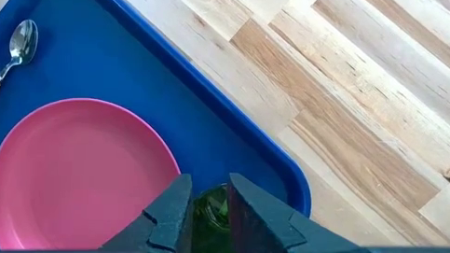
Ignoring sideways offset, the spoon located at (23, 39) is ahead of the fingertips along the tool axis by 12.3 in.
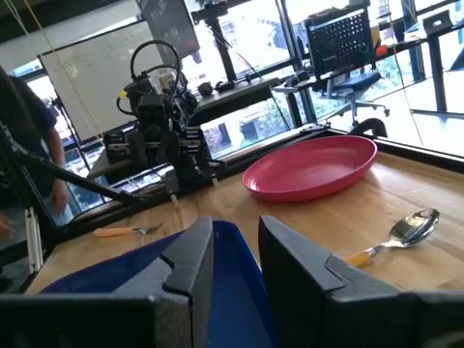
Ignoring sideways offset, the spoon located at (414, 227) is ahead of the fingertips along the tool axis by 8.4 in.
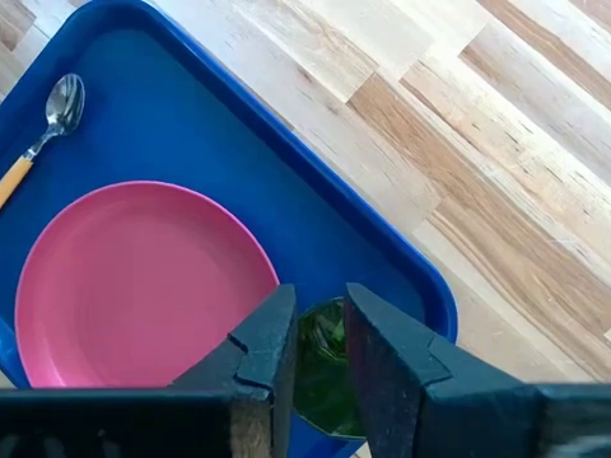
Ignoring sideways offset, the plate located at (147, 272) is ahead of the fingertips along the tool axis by 9.9 in.
